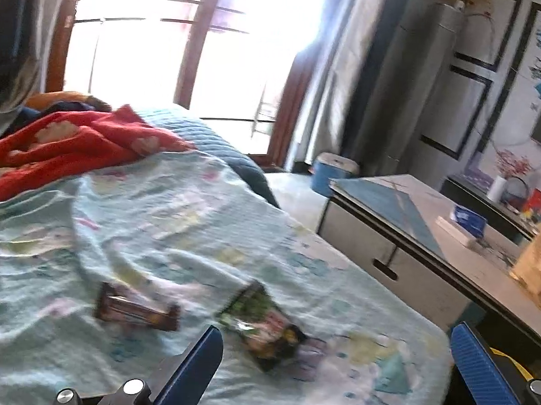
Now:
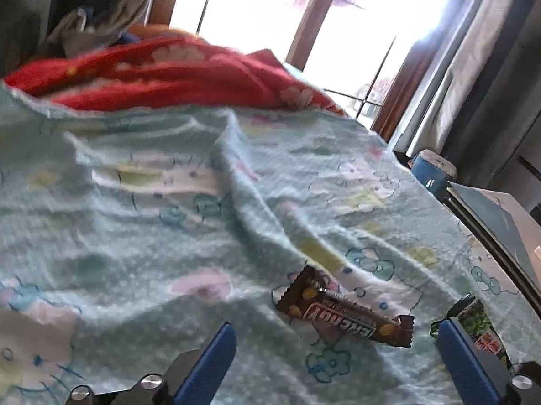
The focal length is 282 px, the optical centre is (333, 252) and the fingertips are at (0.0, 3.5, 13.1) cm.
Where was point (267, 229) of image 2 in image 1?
[94, 264]
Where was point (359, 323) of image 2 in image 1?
[135, 316]
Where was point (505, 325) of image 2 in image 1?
[324, 302]
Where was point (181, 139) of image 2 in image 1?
[51, 210]
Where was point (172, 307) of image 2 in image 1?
[38, 324]
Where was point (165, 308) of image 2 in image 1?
[35, 325]
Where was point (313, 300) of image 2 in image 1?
[110, 306]
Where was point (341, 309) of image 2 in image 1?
[125, 309]
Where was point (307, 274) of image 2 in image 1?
[105, 289]
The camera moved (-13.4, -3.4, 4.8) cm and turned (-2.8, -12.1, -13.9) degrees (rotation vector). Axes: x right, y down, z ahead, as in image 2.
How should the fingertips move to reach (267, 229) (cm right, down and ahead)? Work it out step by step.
In image 1: (94, 264)
Lens distortion: too large to triangulate
Estimated depth ≈ 19.6 cm
Right of the camera ≈ -4.7 cm
Down from the camera ≈ -1.7 cm
From the fingertips = (right, down, depth) - fingertips = (-4.7, -1.7, 19.6) - (0.0, 3.5, 13.1) = (-4.7, -5.2, 6.5) cm
Between the fingers? no
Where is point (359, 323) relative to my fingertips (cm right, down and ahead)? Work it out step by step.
In image 1: (135, 316)
Lens distortion: too large to triangulate
Estimated depth ≈ 15.8 cm
Right of the camera = (x - centre x) × depth / focal length = (359 - 333) × 15.8 / 282 = 1.5 cm
Down from the camera = (y - centre y) × depth / focal length = (323 - 252) × 15.8 / 282 = 4.0 cm
From the fingertips = (right, down, depth) - fingertips = (1.5, 4.0, 15.8) - (0.0, 3.5, 13.1) = (1.5, 0.5, 2.7) cm
Between the fingers? no
